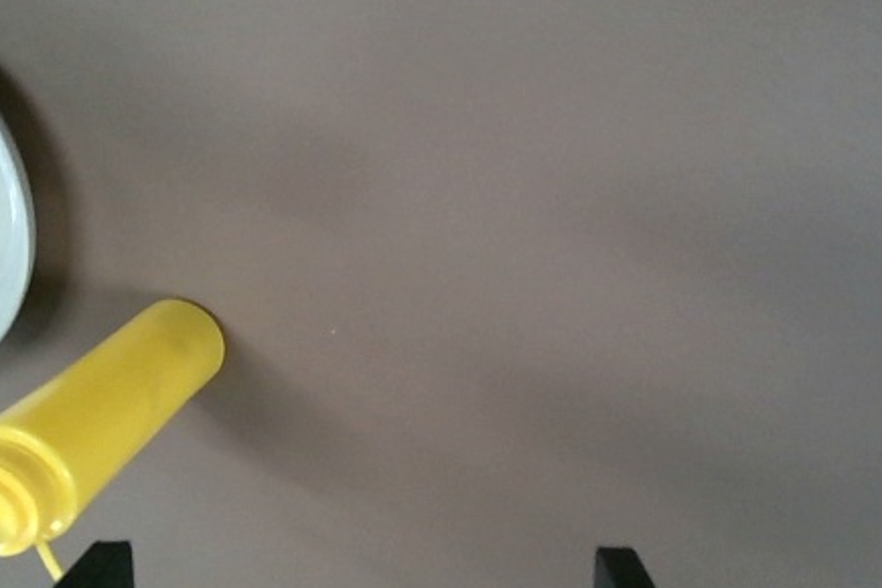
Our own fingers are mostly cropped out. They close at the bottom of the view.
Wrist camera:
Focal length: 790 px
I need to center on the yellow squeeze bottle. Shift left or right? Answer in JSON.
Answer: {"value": "left"}
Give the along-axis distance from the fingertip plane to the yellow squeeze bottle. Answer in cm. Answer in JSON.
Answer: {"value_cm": 10.3}
